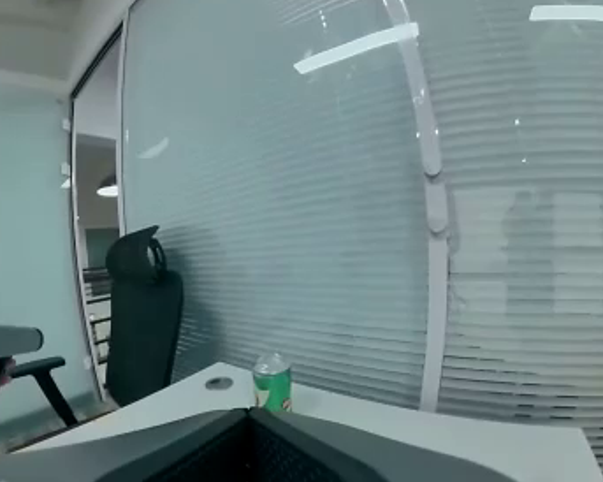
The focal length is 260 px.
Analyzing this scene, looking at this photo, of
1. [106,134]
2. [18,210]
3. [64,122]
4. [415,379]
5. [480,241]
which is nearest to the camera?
[480,241]

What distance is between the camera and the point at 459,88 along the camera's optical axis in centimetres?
43.5

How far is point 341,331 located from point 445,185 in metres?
0.351

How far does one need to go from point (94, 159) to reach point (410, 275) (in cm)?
296.0

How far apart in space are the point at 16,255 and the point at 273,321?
1.805m

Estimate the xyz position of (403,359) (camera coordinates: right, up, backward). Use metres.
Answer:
(0.210, -0.229, -0.491)

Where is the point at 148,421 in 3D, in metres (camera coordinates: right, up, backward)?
(-0.274, -0.330, -0.365)

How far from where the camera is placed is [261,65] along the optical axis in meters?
0.635

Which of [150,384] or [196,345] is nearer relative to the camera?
[150,384]

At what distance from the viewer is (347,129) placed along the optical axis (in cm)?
54.3

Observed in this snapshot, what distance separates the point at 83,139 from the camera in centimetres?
172.3

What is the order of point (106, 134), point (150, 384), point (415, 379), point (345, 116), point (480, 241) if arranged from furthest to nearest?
point (106, 134)
point (150, 384)
point (345, 116)
point (415, 379)
point (480, 241)

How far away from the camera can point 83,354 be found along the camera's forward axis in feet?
4.537

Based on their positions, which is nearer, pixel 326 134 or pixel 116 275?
pixel 326 134

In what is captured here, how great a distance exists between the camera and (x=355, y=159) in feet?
1.764

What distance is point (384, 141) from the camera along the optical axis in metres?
0.509

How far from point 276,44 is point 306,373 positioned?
0.823 meters

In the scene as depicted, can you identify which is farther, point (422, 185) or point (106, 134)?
point (106, 134)

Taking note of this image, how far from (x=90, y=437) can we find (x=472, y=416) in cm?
71.0

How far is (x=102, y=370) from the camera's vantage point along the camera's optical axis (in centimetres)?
148.2

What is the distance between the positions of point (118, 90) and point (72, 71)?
1.135 m

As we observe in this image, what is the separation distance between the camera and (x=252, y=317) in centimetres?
67.2

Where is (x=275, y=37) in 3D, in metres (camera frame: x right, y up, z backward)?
(-0.049, 0.526, -0.612)
